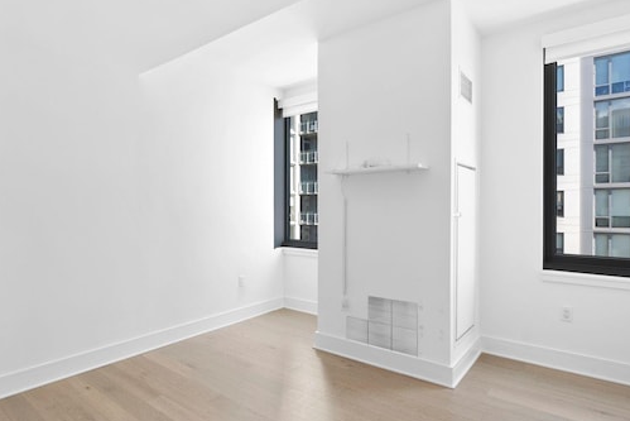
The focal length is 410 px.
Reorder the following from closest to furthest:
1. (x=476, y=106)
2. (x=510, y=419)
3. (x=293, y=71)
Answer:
(x=510, y=419) → (x=476, y=106) → (x=293, y=71)

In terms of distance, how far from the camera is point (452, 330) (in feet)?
8.65

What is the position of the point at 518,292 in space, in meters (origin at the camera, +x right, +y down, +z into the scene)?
(1.49, 0.61, 3.11)

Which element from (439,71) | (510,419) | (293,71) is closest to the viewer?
(510,419)

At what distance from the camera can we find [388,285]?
288 cm

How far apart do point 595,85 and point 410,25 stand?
4.54ft

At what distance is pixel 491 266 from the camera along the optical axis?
10.5 feet

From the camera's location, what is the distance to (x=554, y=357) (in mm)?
2932

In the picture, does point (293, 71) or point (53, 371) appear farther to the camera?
point (293, 71)

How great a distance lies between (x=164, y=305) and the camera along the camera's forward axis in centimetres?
329

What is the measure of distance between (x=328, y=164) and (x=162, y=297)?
1.73 metres

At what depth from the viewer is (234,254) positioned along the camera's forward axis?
155 inches

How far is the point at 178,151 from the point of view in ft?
11.1

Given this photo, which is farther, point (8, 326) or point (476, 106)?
point (476, 106)

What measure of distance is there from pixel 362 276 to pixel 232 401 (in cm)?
122

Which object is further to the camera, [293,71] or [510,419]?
[293,71]

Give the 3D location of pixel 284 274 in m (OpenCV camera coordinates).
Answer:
(-0.34, 0.72, 4.51)

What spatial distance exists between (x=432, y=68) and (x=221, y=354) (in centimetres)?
252

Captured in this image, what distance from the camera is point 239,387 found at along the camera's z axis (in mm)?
2534

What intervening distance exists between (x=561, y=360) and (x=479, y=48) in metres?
2.32

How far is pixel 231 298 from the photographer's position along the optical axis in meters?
3.89

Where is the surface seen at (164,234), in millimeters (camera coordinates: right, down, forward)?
(-1244, 199, 3299)

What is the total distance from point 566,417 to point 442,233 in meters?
1.16
